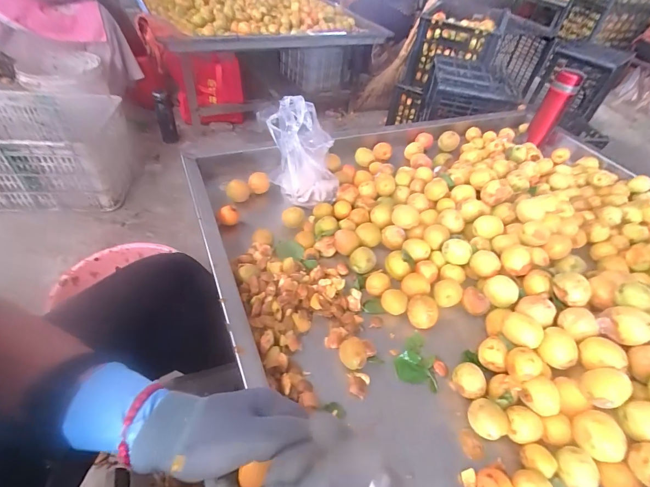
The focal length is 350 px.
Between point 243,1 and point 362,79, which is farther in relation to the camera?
point 362,79

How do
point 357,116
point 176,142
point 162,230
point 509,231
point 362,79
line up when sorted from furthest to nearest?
point 357,116, point 362,79, point 176,142, point 162,230, point 509,231

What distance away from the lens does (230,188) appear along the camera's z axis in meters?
0.720

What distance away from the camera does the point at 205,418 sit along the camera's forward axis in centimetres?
25.6

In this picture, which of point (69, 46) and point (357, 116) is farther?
point (357, 116)

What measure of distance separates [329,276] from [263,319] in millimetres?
143

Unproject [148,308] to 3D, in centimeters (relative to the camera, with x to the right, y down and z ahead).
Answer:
(-28.6, 10.6, 56.1)

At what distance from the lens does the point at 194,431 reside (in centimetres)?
24.8

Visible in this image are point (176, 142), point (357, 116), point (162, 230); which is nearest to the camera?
point (162, 230)

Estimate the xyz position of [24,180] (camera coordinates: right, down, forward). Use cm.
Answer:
(-99.0, -21.0, 113.9)

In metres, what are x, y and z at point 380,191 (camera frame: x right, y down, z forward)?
(0.122, -0.114, 0.758)

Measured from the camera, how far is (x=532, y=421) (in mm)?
431

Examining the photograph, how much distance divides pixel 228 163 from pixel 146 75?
3.841 feet

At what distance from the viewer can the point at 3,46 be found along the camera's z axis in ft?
4.704

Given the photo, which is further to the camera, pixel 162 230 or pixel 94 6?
pixel 94 6

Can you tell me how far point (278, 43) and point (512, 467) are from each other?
173.8 cm

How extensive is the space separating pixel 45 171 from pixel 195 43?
76.6cm

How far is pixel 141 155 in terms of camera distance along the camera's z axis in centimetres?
148.4

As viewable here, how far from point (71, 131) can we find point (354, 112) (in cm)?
168.0

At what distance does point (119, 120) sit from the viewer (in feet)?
4.572

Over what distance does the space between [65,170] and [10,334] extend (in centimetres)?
107.6

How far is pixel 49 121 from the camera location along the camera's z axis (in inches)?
51.58

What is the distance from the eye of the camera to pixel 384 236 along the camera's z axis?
0.657 meters
